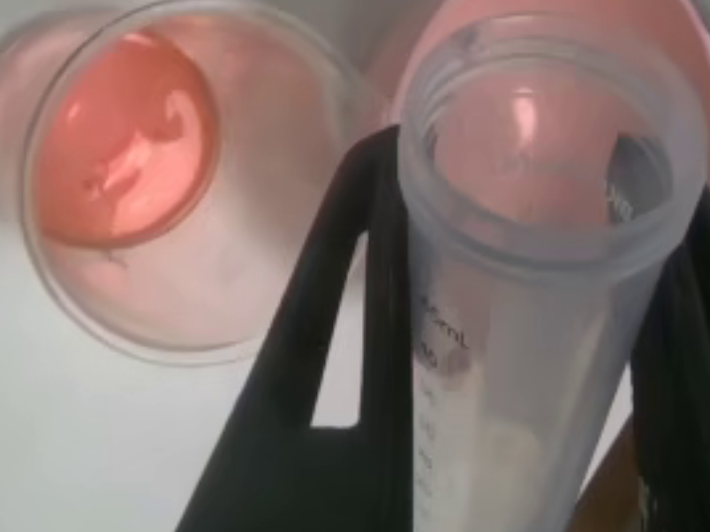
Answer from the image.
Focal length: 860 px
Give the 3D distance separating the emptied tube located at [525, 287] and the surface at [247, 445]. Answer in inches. Estimated: 1.4 in.
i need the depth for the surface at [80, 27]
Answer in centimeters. Roughly 26.1 cm from the viewpoint.
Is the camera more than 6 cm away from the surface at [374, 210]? Yes.
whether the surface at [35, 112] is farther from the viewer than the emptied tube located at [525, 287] Yes.
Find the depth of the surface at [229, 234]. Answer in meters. 0.300 m, roughly.
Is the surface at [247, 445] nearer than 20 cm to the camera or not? Yes.
